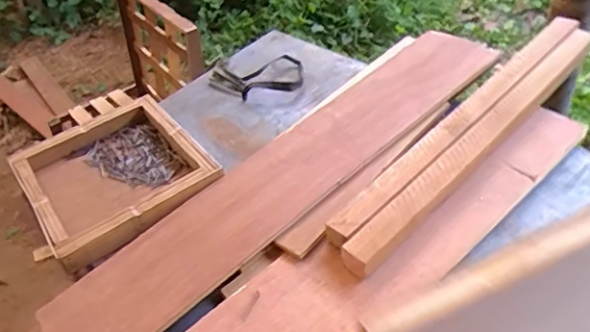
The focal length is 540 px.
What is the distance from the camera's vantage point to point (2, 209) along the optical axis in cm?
166.7

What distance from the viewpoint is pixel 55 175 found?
2.507 feet

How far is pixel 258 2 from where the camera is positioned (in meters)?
2.247

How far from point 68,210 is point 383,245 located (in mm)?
420

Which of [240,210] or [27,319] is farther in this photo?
[27,319]

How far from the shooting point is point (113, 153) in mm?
794

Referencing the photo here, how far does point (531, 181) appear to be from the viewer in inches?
26.32

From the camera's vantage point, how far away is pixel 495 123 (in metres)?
0.690

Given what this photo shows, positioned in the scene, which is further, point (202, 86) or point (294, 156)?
point (202, 86)

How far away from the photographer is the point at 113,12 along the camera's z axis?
7.914ft

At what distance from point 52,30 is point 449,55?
2.165 metres

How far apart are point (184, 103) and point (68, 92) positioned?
1.562m

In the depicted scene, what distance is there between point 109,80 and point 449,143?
6.141ft

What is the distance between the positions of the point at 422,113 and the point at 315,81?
202 mm

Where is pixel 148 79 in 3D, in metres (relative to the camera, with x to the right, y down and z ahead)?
(-0.504, -0.298, 1.814)

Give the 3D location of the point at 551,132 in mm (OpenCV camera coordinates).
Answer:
(315, -43, 719)

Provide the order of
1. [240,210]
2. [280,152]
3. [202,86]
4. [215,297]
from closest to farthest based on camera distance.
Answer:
[215,297] < [240,210] < [280,152] < [202,86]

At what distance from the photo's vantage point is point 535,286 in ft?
1.750

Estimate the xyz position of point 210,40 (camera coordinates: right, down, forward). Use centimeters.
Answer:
(-35.1, -52.0, 222.1)

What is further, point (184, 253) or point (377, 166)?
point (377, 166)

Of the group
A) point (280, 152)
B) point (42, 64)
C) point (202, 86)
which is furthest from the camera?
point (42, 64)

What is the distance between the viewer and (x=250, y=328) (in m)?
0.543

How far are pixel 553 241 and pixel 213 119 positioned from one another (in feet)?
1.811
